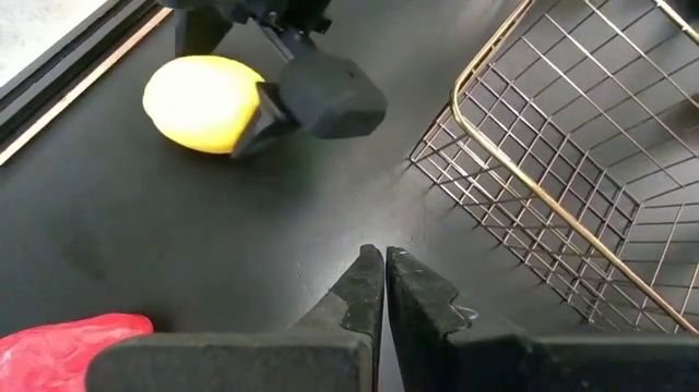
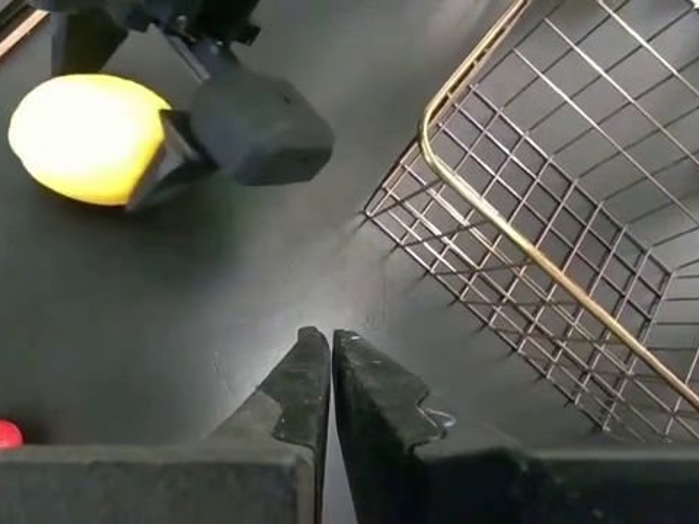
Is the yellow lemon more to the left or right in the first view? left
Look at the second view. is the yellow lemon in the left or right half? left
